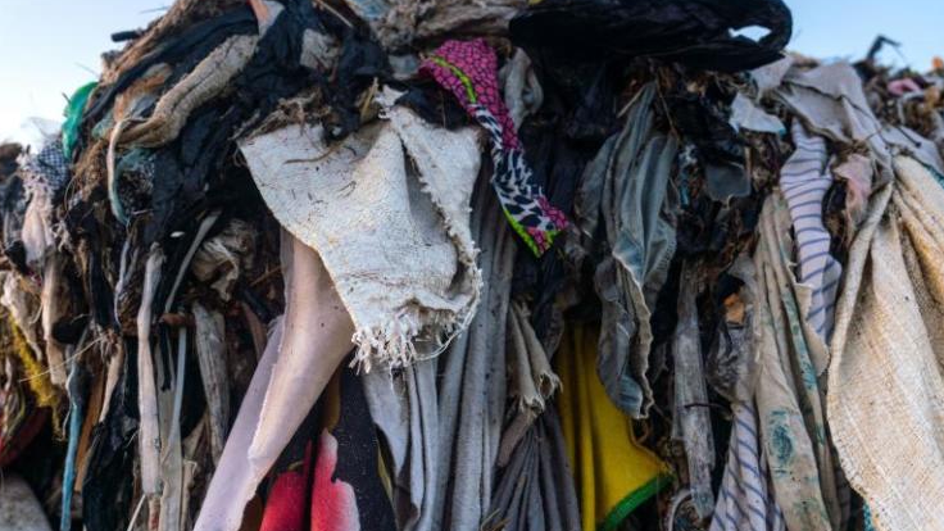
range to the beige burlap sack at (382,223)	1.30 m
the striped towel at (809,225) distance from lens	1.55 m
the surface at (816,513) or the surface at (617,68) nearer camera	The surface at (816,513)
